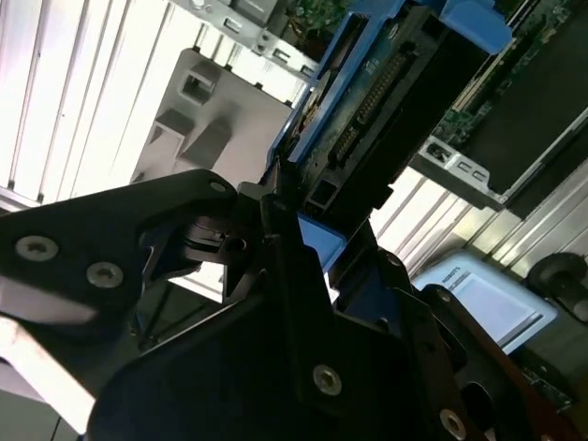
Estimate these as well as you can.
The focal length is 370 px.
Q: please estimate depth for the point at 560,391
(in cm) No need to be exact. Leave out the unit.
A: 178
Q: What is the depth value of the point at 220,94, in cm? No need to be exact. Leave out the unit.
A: 43
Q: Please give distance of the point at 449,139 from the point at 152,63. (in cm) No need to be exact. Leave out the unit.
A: 36
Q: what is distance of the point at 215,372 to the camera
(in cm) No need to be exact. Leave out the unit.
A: 6
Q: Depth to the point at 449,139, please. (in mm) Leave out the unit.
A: 439
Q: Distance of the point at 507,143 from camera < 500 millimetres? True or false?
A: true
